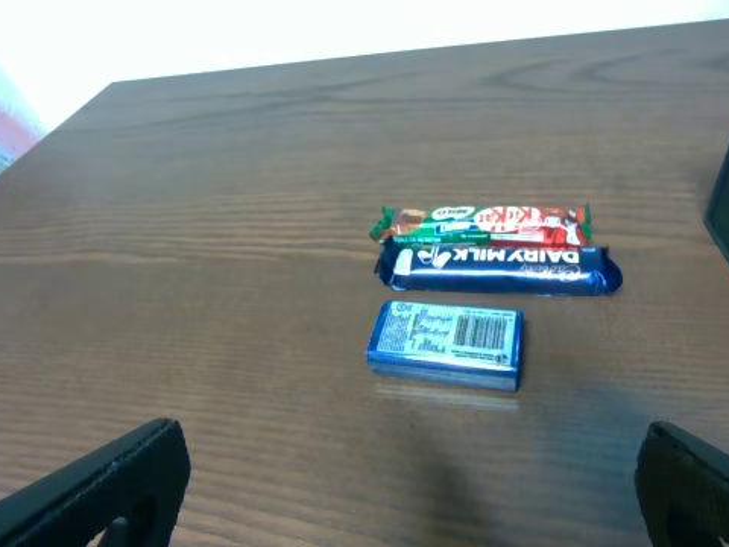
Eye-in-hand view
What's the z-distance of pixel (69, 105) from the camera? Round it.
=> 75 cm
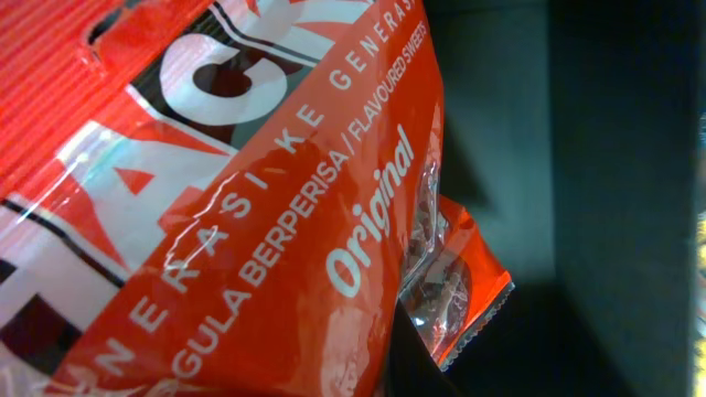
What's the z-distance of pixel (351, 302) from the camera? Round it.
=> 7 cm
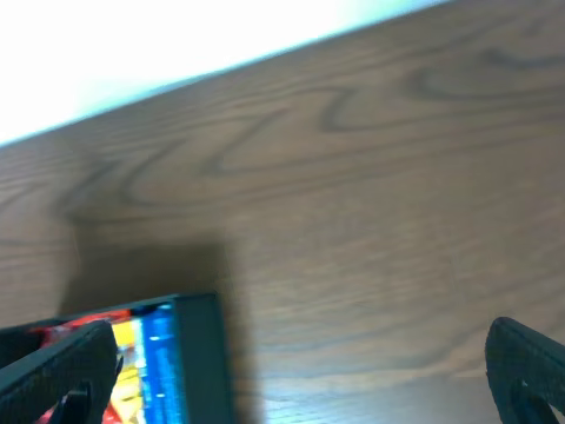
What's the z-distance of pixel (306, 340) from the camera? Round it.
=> 36 cm
